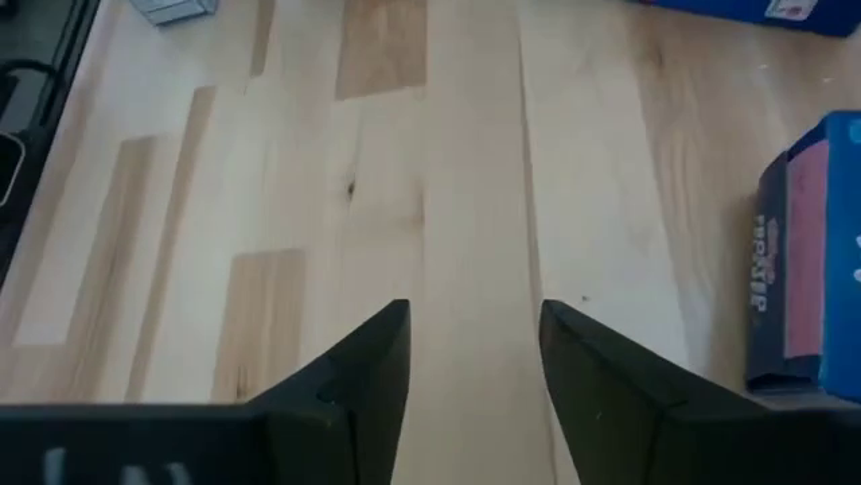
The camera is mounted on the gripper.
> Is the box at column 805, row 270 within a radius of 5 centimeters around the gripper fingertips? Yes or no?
No.
